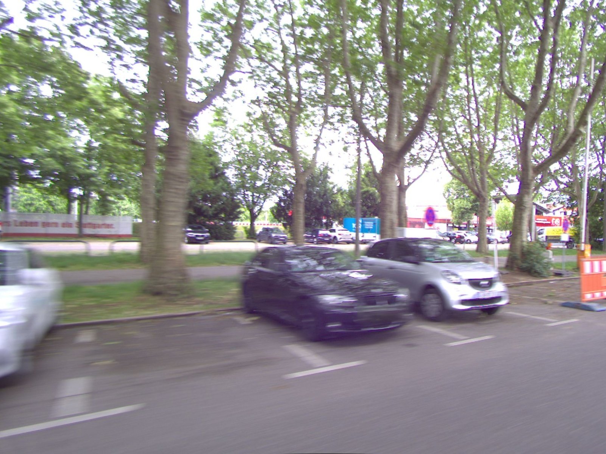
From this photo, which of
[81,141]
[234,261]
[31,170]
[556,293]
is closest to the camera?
[556,293]

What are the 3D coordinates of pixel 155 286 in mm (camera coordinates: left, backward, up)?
(3399, -8914, -1335)

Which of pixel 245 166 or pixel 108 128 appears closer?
pixel 108 128

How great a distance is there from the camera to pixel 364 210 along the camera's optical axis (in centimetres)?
4478

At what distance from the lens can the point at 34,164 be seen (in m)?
33.3

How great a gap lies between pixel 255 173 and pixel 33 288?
32.6 metres

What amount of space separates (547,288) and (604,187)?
31.5 meters

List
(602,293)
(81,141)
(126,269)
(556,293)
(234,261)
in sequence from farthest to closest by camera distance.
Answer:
(81,141) > (234,261) > (126,269) > (556,293) > (602,293)

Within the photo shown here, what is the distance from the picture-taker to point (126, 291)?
8.99m

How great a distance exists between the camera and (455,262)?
6.88 metres

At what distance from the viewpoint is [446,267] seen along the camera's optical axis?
665 cm

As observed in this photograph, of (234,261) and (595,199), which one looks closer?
(234,261)

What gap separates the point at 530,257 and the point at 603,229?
2613cm

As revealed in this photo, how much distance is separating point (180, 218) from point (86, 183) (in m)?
25.9

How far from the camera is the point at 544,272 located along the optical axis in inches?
579

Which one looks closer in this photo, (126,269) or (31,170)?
(126,269)

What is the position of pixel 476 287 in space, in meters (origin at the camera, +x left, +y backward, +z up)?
(-3.15, -6.54, -1.05)

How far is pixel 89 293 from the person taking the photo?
29.7 feet

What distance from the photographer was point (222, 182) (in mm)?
35450

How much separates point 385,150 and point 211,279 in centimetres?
688

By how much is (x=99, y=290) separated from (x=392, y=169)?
9.07 metres

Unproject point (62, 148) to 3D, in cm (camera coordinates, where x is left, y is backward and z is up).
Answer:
(1781, -2914, 559)

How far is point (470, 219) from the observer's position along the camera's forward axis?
61.0 metres
